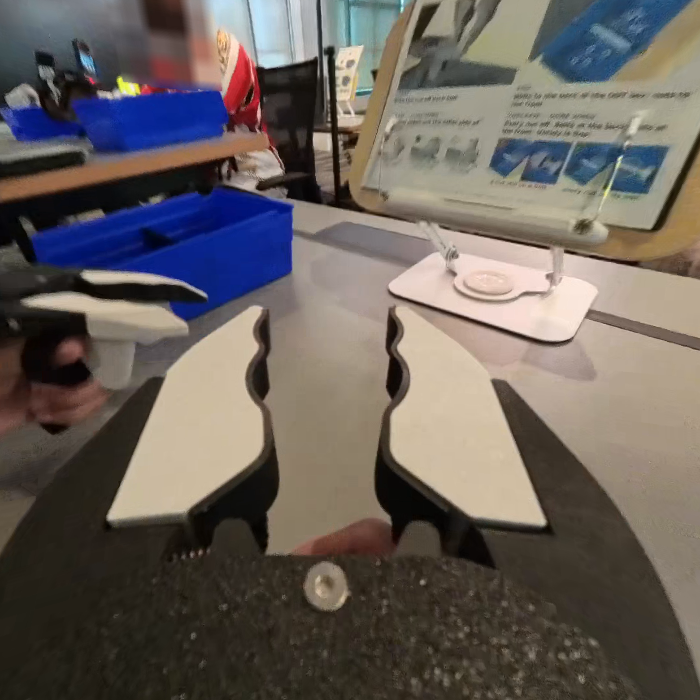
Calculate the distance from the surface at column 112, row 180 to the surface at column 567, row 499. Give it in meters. ~0.869 meters
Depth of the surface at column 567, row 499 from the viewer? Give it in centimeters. ~6.8 centimeters
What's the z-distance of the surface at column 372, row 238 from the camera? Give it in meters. ~0.657 meters
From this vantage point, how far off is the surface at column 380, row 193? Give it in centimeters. ~39.3 centimeters
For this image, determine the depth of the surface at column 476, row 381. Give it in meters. ~0.094 meters
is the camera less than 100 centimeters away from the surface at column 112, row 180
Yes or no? Yes
